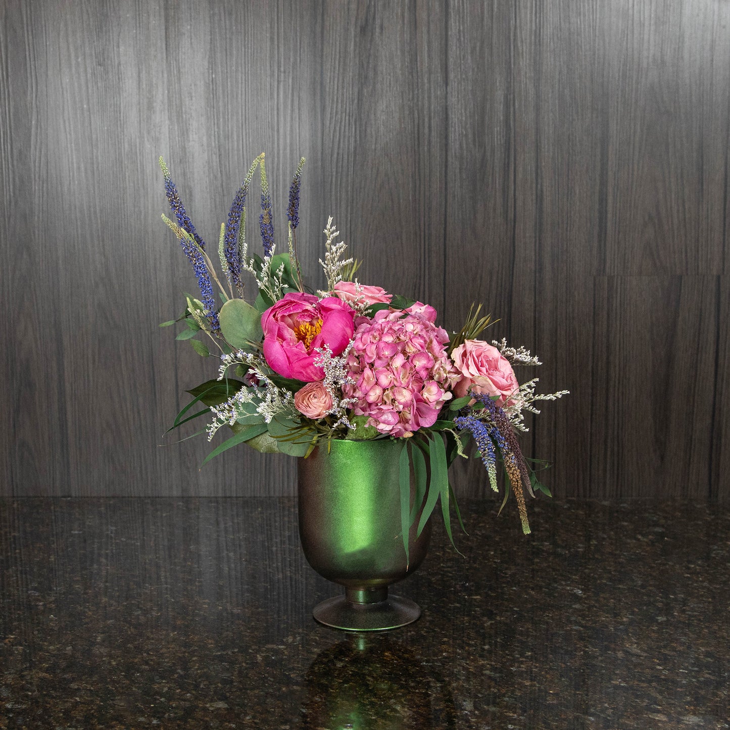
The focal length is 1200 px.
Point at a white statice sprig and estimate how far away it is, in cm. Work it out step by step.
Position in the image: (336, 382)
Endpoints: (328, 344), (347, 428)
Apparent size = sqrt((347 - 328)^2 + (428 - 344)^2) = 86 px
Actual size: about 8.7 cm
Distance = focal length * actual size / apparent size = 1200 * 8.7 / 86 = 121.4 cm
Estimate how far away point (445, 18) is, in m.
1.776
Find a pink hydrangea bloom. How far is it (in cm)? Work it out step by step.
Position in the image: (399, 372)
Endpoints: (398, 436), (399, 311)
Apparent size = sqrt((399 - 398)^2 + (436 - 311)^2) = 125 px
Actual size: about 12.6 cm
Distance = focal length * actual size / apparent size = 1200 * 12.6 / 125 = 121.0 cm
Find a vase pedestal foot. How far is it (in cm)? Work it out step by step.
Position in the image: (367, 611)
Endpoints: (311, 612), (420, 610)
Apparent size = sqrt((420 - 311)^2 + (612 - 610)^2) = 109 px
Actual size: about 12.3 cm
Distance = focal length * actual size / apparent size = 1200 * 12.3 / 109 = 135.4 cm
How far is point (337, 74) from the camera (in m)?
1.787
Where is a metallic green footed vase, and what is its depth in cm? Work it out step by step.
Position in the image: (358, 532)
Endpoints: (345, 441), (373, 630)
Apparent size = sqrt((373 - 345)^2 + (630 - 441)^2) = 191 px
Actual size: about 20.5 cm
Distance = focal length * actual size / apparent size = 1200 * 20.5 / 191 = 128.8 cm
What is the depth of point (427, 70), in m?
1.789
